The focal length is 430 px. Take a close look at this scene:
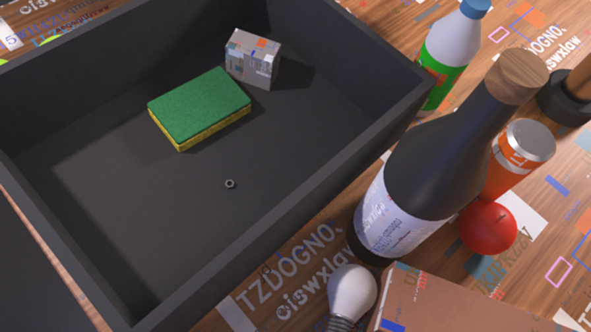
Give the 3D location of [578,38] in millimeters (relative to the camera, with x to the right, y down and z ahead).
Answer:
(476, -215, 723)

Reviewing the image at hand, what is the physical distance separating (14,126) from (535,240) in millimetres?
626

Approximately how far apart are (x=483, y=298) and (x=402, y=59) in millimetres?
268

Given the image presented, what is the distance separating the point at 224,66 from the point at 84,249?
29.7cm

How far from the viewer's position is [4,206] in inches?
49.06

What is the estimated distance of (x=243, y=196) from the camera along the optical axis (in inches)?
20.18

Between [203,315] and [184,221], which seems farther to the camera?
[184,221]

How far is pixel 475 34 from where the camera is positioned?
19.11 inches

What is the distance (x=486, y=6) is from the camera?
0.461m

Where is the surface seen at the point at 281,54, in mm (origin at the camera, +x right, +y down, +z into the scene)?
(-20, -163, 625)

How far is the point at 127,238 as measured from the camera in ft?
1.551

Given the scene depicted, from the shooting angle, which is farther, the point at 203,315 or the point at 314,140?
the point at 314,140

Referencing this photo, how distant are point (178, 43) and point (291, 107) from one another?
0.565ft

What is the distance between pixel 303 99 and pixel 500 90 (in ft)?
1.178

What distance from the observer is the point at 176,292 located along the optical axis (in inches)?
13.41

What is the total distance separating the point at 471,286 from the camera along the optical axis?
49.7 cm

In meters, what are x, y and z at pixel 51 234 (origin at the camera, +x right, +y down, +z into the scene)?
(-0.199, 0.056, 0.350)

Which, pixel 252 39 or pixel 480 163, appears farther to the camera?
pixel 252 39

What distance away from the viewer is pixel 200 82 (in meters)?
0.554

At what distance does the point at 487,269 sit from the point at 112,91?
20.09 inches

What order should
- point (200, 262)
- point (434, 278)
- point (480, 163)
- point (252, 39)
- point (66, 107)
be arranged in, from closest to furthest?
point (480, 163), point (434, 278), point (200, 262), point (66, 107), point (252, 39)

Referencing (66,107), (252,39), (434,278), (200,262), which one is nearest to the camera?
(434,278)

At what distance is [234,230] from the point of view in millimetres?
491
